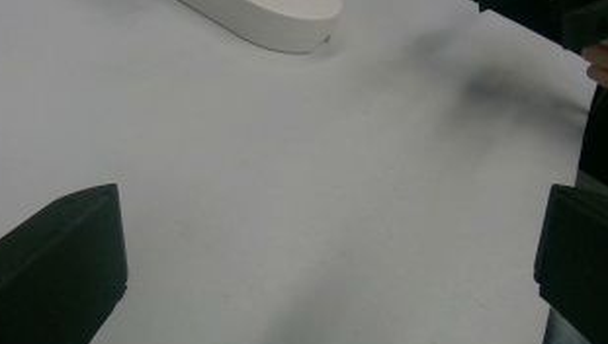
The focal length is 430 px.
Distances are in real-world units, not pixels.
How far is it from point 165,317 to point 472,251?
0.549ft

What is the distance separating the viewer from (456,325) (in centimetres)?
20.4

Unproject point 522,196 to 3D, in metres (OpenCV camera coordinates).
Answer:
(0.148, 0.017, 0.291)

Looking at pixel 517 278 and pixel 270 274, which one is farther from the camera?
pixel 517 278

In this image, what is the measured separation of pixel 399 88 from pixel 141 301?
0.251 m

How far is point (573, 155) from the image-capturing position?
351 mm

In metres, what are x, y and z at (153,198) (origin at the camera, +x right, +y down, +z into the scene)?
(-0.072, 0.013, 0.200)

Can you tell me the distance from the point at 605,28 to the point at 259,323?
0.844 feet

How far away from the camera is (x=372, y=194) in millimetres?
247

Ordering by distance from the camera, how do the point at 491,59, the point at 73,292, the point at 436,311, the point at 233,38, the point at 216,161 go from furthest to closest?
the point at 491,59 → the point at 233,38 → the point at 216,161 → the point at 436,311 → the point at 73,292

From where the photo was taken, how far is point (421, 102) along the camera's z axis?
335mm

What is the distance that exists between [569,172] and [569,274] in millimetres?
295

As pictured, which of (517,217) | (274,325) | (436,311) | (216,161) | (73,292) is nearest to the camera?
(73,292)

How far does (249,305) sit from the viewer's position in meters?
0.178

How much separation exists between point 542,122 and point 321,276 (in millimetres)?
280

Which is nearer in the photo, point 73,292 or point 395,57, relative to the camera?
point 73,292

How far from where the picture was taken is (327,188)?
0.785 feet

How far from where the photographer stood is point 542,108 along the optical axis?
391mm

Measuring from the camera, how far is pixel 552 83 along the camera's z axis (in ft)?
1.441

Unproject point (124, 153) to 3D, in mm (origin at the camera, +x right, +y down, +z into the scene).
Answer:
(-91, -9, 212)

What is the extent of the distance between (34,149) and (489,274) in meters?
0.241

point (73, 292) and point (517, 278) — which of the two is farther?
point (517, 278)

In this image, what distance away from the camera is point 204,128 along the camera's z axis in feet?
0.794
